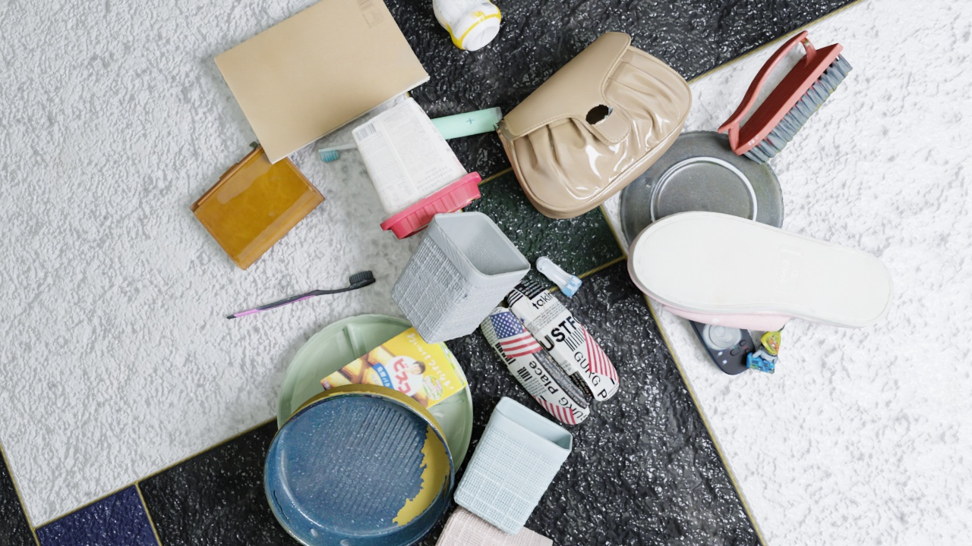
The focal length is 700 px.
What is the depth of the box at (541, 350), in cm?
78.0
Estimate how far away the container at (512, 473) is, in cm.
75.3
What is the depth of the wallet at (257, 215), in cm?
82.9
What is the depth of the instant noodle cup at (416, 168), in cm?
75.9
